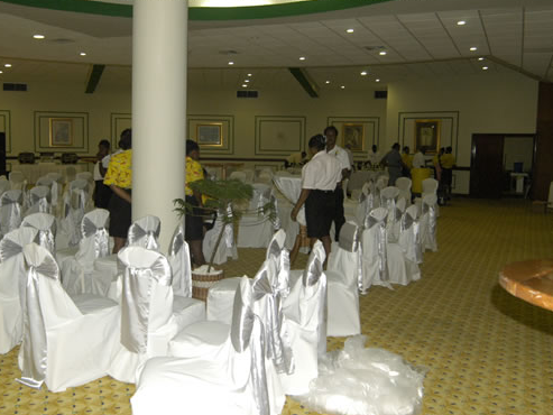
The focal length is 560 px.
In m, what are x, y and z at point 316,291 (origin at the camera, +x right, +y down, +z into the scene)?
(0.27, 0.55, 3.75)

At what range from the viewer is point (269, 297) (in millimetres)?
3164

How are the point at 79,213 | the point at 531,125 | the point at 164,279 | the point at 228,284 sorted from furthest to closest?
the point at 531,125, the point at 79,213, the point at 228,284, the point at 164,279

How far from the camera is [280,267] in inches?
146

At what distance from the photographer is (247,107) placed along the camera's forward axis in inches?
847

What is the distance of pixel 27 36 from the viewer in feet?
35.3

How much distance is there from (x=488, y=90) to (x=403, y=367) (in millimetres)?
15458

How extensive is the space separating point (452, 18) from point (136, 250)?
7.51m

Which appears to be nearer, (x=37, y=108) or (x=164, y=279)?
(x=164, y=279)

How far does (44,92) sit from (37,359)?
1866cm

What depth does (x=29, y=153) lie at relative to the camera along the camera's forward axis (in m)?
18.1

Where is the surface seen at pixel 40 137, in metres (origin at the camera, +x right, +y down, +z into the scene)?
(-8.56, -2.55, 20.08)

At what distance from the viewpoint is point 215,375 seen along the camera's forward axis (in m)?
2.76

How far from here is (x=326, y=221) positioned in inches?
247

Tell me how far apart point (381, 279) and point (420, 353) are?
1984 mm

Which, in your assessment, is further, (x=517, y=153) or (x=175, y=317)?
(x=517, y=153)

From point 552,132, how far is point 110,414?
55.5 feet

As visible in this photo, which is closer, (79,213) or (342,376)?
(342,376)

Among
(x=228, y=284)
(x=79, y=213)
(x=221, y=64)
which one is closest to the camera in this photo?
(x=228, y=284)

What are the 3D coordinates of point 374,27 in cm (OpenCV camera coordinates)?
(167, -309, 978)

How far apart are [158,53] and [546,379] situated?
4.28 metres

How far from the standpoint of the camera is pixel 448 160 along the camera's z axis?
16.1 meters

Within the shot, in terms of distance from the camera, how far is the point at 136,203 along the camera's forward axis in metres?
5.57
